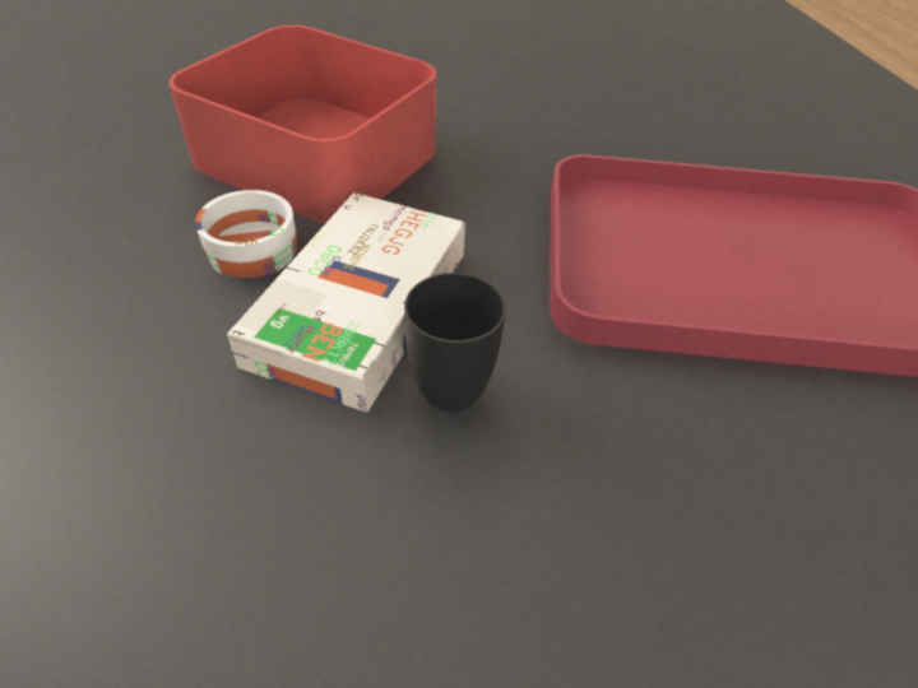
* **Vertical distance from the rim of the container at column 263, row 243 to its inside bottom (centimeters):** 2
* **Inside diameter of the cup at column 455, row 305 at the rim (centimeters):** 4
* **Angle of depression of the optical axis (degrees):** 47
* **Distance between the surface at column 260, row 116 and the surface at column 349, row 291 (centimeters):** 25
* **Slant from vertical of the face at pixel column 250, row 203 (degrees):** 1
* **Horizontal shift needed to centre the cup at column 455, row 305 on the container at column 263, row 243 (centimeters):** 17
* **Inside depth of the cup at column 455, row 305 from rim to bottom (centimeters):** 6
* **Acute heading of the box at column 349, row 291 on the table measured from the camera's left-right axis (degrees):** 69
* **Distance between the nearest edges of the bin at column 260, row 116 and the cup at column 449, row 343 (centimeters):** 14
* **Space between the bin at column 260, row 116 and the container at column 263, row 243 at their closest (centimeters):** 2
